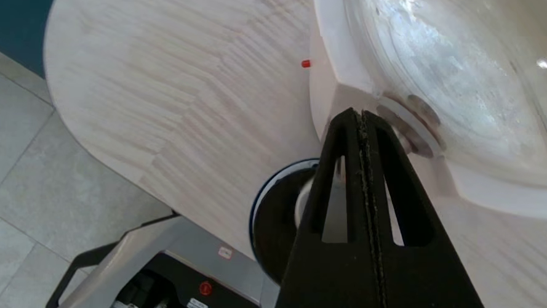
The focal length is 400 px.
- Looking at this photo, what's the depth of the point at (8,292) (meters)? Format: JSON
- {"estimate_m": 1.294}
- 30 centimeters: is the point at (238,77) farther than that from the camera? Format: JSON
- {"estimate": true}
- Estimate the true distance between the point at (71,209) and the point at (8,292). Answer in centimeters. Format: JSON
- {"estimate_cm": 30.4}
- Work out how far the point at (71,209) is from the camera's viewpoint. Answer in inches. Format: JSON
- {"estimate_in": 50.9}
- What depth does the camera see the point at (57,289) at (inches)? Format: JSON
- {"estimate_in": 40.3}
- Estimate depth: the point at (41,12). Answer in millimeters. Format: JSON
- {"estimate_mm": 738}
